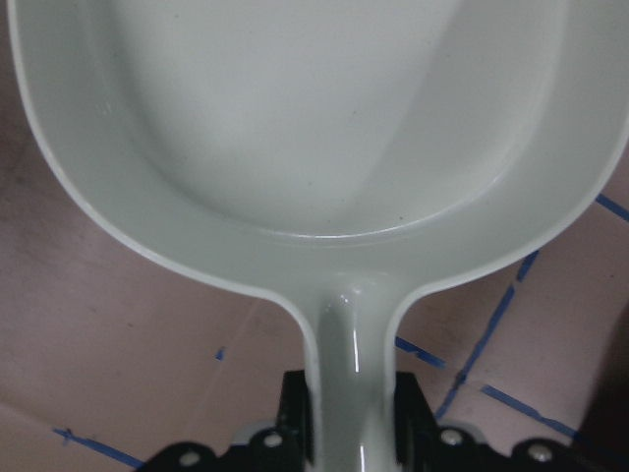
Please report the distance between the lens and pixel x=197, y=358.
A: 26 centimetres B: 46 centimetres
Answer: B
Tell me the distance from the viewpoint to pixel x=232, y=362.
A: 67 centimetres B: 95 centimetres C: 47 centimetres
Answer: C
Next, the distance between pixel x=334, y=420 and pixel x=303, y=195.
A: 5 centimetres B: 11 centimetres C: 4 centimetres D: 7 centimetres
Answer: B
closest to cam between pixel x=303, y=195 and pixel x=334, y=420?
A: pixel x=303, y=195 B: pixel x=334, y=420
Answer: B
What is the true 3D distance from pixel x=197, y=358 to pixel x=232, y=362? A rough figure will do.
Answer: 4 centimetres.
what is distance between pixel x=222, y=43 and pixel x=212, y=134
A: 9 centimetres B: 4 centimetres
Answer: B
